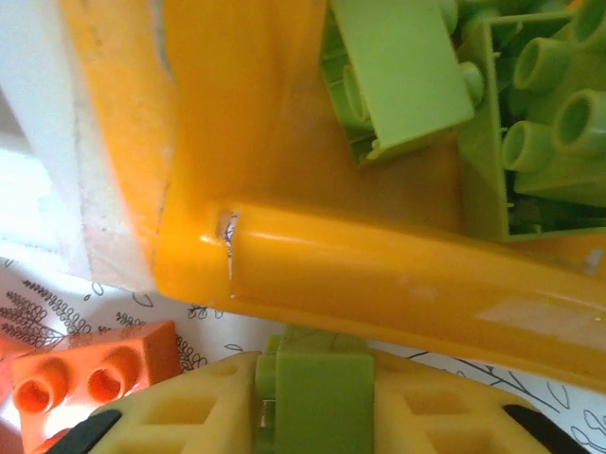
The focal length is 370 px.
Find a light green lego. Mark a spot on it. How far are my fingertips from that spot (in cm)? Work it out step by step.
Where the fingertips would meet: at (310, 367), depth: about 9.3 cm
Light green lego: at (318, 375), depth: about 6.9 cm
Ahead = object depth - fingertip depth = 6.9 - 9.3 = -2.4 cm
Right of the fingertips: about 0.1 cm
Down from the fingertips: about -0.8 cm
Straight-line distance = sqrt(ahead^2 + right^2 + down^2) = sqrt((-2.4)^2 + 0.1^2 + (-0.8)^2) = 2.5 cm
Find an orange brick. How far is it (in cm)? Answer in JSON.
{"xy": [66, 378], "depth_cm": 8.6}
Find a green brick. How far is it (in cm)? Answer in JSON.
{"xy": [507, 205], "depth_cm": 7.7}
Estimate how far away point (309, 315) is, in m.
0.069
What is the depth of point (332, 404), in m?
0.069
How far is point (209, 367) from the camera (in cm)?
8.1
